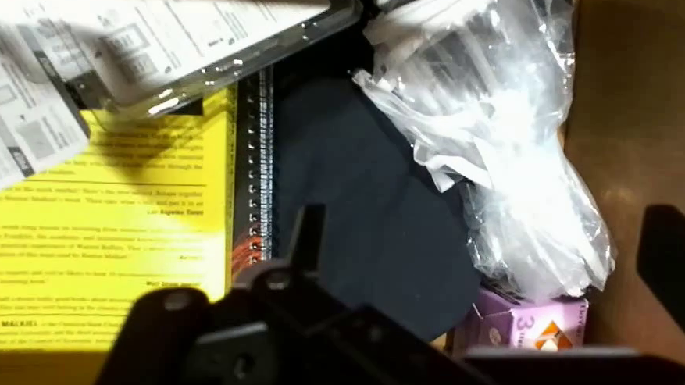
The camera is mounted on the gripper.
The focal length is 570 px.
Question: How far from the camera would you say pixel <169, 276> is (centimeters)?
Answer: 30.3 centimeters, roughly.

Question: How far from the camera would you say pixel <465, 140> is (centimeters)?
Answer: 31.4 centimeters, roughly.

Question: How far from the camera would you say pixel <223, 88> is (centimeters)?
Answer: 27.6 centimeters, roughly.

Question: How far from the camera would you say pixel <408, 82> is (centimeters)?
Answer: 31.1 centimeters, roughly.

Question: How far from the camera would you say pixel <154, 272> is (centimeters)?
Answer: 30.1 centimeters, roughly.

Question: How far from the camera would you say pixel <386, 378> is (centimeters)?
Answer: 8.3 centimeters, roughly.

